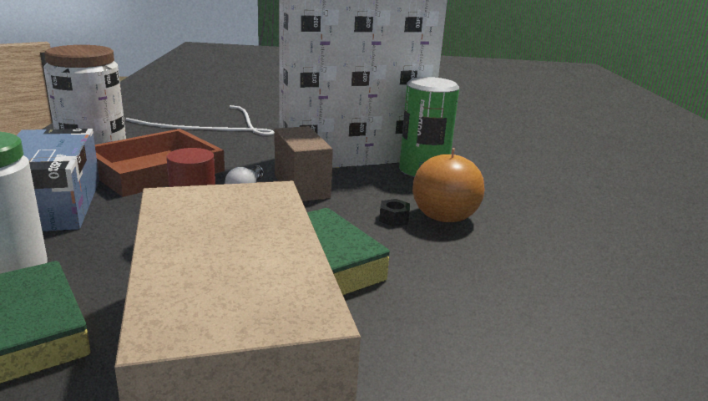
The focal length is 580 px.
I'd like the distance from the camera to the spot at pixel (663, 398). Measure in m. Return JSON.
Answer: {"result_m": 0.403}
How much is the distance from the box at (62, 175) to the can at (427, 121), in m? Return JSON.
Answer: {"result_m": 0.411}
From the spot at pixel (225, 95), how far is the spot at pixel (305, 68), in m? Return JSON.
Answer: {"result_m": 0.425}
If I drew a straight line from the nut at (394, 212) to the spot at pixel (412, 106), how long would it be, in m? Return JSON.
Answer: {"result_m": 0.168}
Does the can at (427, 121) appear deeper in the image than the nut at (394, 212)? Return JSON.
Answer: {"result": true}
